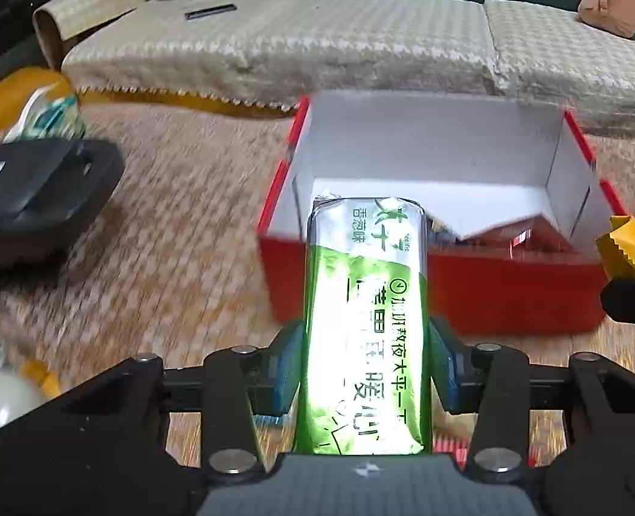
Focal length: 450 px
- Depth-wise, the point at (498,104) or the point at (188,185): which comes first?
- The point at (498,104).
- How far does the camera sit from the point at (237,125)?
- Roughly 61.3 cm.
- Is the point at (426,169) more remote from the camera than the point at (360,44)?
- No.
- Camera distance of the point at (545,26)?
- Roughly 103.7 cm.
